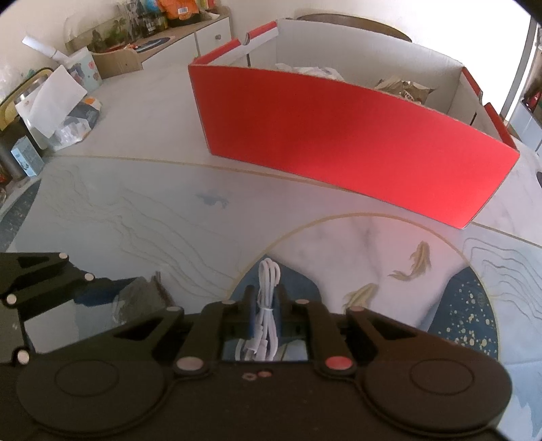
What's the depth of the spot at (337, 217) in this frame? 21.6 centimeters
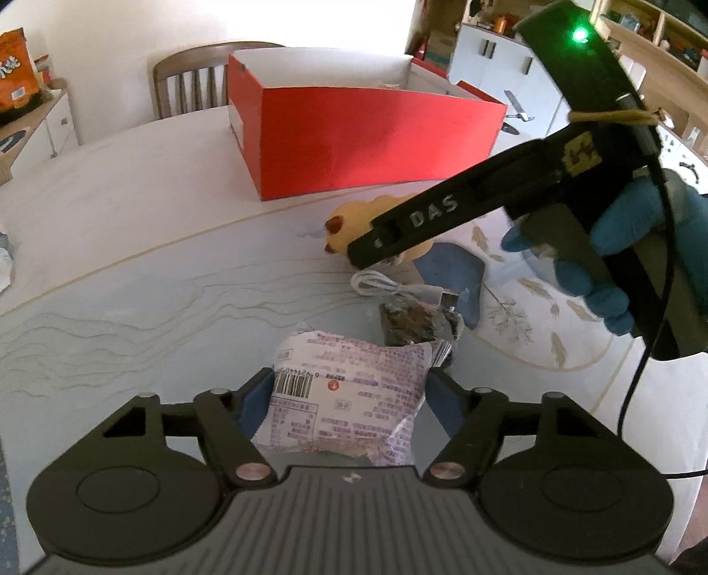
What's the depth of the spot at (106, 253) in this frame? 23.4 centimeters
